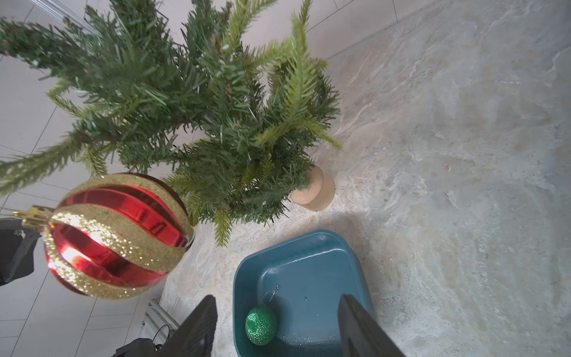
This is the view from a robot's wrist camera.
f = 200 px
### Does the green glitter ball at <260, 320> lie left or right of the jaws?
left

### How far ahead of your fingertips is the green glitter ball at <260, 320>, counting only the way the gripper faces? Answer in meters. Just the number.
0.158

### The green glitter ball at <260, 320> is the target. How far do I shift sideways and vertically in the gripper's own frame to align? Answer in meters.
left 0.030 / down 0.265

